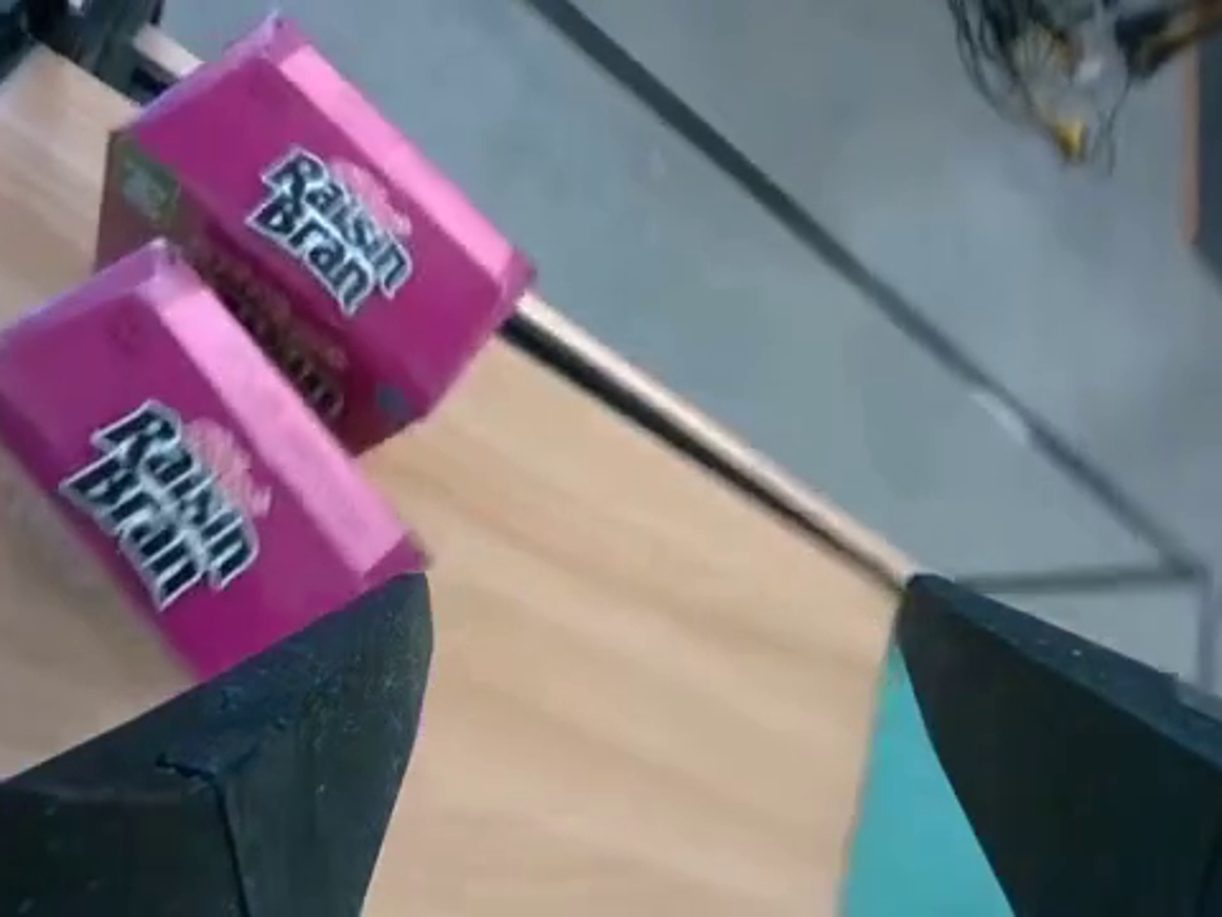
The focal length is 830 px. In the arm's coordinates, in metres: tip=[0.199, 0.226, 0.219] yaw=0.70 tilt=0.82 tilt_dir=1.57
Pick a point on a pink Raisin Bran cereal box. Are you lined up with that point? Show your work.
Pink Raisin Bran cereal box: pixel (148, 444)
Spot straight below the gripper: (295, 644)
Error right in the image ≈ -0.059 m
Error up in the image ≈ 0.026 m
Image right, in the arm's axes = (cos(yaw), sin(yaw)) = (cos(0.70), sin(0.70)) = (0.765, 0.644)
Image up, in the arm's axes = (-sin(yaw), cos(yaw)) = (-0.644, 0.765)
Move = error right * image right + error up * image up = -0.059 * (0.765, 0.644) + 0.026 * (-0.644, 0.765) = (-0.062, -0.018) m
Goal = tip + move = (0.199, 0.226) + (-0.062, -0.018) = (0.137, 0.208) m
Length of the move = sqrt((-0.062)^2 + (-0.018)^2) = 0.065 m
Lined up (within 0.02 m)? 0.065 >= 0.02, so no
